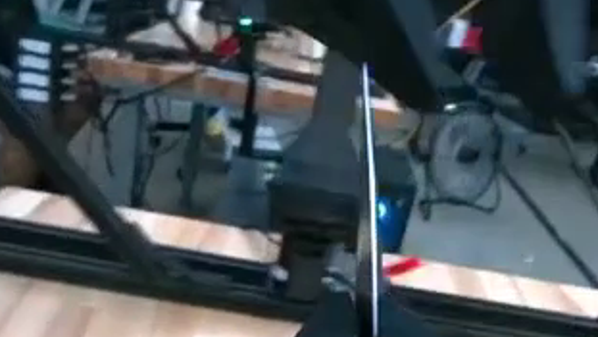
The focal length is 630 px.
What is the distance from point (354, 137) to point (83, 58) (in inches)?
49.38

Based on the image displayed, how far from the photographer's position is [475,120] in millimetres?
3332

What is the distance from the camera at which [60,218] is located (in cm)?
66.9

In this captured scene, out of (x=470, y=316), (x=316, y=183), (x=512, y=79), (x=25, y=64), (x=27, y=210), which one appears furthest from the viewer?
(x=25, y=64)

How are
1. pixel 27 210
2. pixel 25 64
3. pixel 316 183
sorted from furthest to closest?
1. pixel 25 64
2. pixel 27 210
3. pixel 316 183

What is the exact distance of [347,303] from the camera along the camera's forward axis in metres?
0.101

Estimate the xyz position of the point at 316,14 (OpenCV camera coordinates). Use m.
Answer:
(0.005, -0.046, 0.193)

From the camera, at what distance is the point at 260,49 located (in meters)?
1.623

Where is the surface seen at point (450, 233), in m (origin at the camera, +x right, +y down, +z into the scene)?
(0.740, 0.320, 3.012)

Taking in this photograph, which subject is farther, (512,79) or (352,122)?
(352,122)

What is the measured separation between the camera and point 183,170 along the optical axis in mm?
2853

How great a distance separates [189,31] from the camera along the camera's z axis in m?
1.835

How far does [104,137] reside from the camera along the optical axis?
1717mm

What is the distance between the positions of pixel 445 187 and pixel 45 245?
2876 millimetres

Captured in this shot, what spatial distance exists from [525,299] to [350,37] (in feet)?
1.965

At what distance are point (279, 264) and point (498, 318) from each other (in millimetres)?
231

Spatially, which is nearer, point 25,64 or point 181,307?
point 181,307

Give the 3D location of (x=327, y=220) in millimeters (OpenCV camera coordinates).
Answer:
(26, 46, 549)

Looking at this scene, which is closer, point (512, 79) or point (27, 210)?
point (512, 79)

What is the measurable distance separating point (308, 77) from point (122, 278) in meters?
1.026

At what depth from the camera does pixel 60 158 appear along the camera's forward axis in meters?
0.540

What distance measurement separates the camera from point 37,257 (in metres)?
0.571

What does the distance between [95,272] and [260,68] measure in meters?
1.044
